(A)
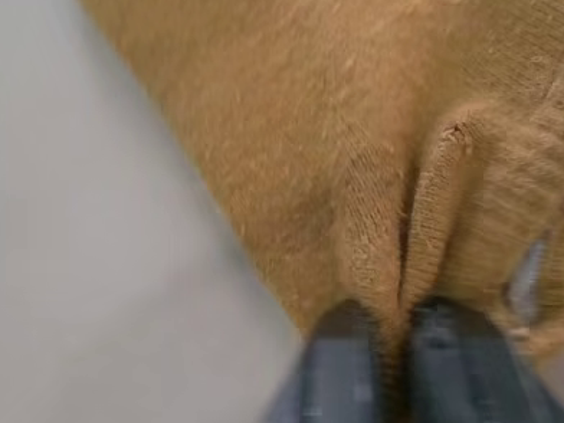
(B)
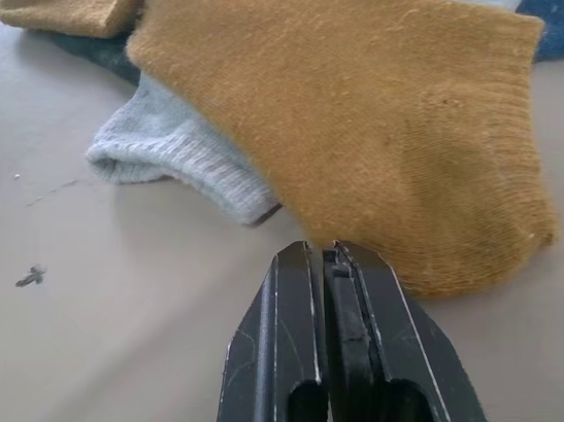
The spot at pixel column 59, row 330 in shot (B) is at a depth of 11.2 cm.
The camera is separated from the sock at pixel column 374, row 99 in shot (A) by 9.9 cm.
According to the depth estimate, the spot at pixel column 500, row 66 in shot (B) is 11.4 cm from the camera.
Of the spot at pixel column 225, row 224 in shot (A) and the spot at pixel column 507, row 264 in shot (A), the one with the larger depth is the spot at pixel column 225, row 224 in shot (A).
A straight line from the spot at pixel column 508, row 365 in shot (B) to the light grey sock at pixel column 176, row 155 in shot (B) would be 10.2 cm long.
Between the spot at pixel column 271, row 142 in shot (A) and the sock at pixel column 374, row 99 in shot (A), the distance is 2.3 cm.
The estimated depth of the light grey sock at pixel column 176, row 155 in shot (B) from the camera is 12.4 cm.
